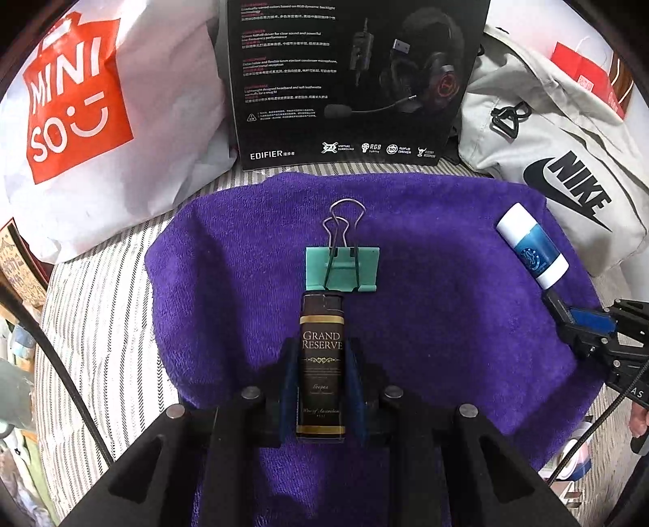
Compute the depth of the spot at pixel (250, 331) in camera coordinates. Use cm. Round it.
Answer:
13 centimeters.
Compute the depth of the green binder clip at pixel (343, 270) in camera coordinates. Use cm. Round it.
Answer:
14 centimeters.
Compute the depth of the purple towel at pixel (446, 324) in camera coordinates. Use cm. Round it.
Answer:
14 centimeters.
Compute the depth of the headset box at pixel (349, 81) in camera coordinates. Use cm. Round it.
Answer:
15 centimeters.
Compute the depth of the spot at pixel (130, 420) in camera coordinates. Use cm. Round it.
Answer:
10 centimeters.
